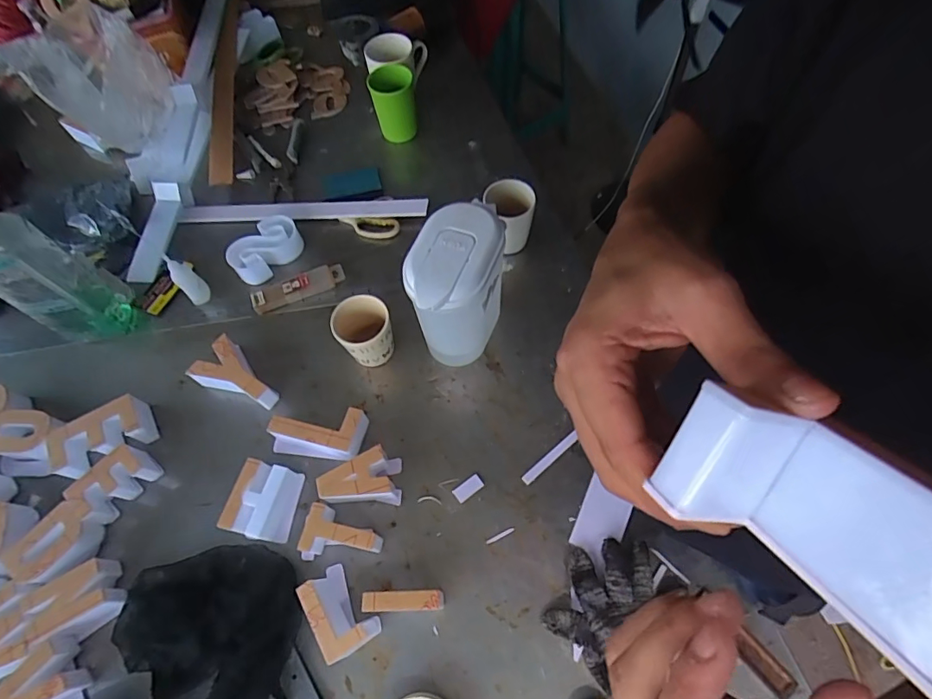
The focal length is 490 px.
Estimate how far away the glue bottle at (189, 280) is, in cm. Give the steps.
Endpoints: (165, 254), (206, 303)
True size ≈ 9.3 cm
Size in pixels = √((206 - 165)² + (303 - 254)²) = 64 px
Distance = focal length × true size / size in pixels = 490 × 9.3 / 64 = 71.2 cm
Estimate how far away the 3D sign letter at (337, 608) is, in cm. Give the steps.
Endpoints: (310, 579), (355, 652)
True size ≈ 9.3 cm
Size in pixels = √((355 - 310)² + (652 - 579)²) = 86 px
Distance = focal length × true size / size in pixels = 490 × 9.3 / 86 = 53.0 cm
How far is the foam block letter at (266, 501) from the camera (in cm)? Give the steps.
Endpoints: (275, 464), (250, 539)
True size ≈ 9.5 cm
Size in pixels = √((275 - 250)² + (539 - 464)²) = 79 px
Distance = focal length × true size / size in pixels = 490 × 9.5 / 79 = 58.9 cm
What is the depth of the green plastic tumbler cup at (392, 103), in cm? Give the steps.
Endpoints: (385, 65), (409, 141)
True size ≈ 14.0 cm
Size in pixels = √((409 - 385)² + (141 - 65)²) = 80 px
Distance = focal length × true size / size in pixels = 490 × 14.0 / 80 = 85.8 cm
